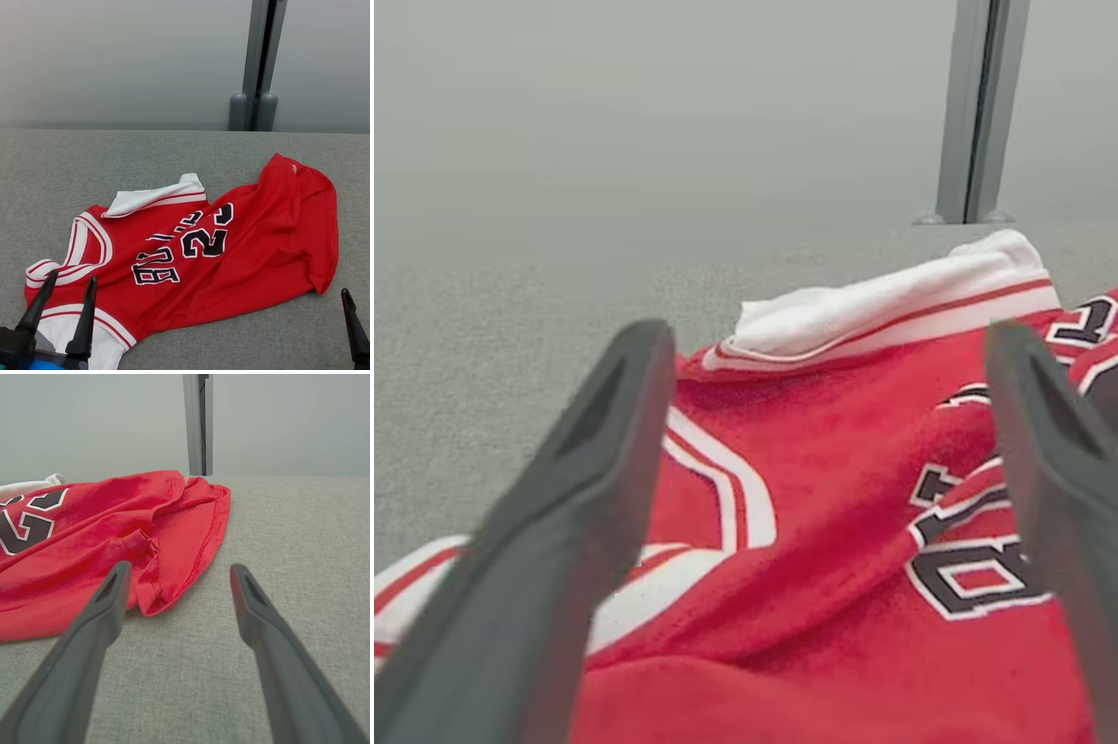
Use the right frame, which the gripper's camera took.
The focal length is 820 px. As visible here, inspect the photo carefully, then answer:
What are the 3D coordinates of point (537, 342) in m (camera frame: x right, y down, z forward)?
(-0.091, -0.014, 0.375)

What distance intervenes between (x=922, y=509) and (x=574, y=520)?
0.181 m

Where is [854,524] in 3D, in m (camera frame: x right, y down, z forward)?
(0.031, 0.042, 0.231)

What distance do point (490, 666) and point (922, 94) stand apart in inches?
28.68

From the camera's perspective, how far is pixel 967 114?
28.88 inches

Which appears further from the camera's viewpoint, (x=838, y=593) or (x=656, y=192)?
(x=656, y=192)

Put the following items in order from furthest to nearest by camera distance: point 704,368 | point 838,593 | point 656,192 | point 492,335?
point 656,192 → point 492,335 → point 704,368 → point 838,593

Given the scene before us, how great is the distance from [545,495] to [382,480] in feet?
0.812

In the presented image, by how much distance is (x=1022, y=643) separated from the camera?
0.719 feet

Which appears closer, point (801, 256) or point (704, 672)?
point (704, 672)

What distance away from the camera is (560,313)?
40.1cm

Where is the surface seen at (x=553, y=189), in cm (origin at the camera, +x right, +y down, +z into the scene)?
(-17.4, -16.7, 76.3)

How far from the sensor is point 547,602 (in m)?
0.073

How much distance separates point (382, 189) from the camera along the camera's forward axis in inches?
29.91

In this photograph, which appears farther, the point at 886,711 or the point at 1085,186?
the point at 1085,186

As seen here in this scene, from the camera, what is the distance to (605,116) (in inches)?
28.48

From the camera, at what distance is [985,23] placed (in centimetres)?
68.7

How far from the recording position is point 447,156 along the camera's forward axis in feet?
2.434

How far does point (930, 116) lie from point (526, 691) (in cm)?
73.7

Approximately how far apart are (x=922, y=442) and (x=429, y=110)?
0.624 metres

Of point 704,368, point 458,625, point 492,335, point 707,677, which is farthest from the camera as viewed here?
point 492,335

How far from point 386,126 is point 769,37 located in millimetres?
337

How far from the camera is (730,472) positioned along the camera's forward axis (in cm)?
28.2
